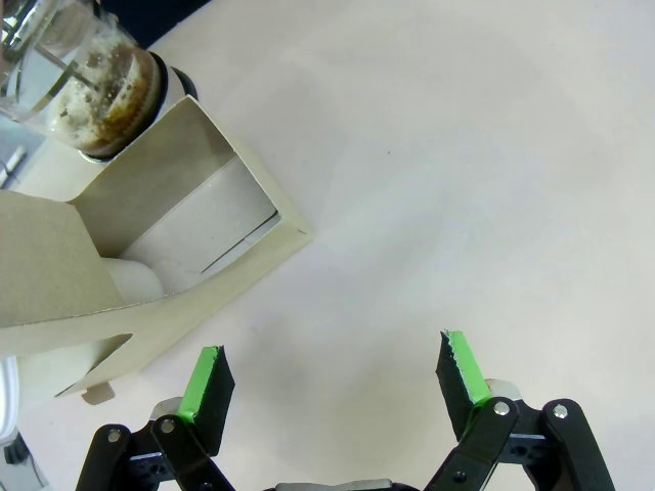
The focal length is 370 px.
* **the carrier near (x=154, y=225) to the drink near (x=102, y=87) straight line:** 115 millimetres.
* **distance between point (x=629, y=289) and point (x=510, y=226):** 116 millimetres.
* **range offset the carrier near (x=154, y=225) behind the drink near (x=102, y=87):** 85 millimetres.
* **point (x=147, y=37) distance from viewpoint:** 286 millimetres.
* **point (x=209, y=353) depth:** 123 millimetres.
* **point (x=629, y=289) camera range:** 213 millimetres.
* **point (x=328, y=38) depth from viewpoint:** 260 millimetres.
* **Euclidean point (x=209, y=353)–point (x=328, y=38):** 250 millimetres.
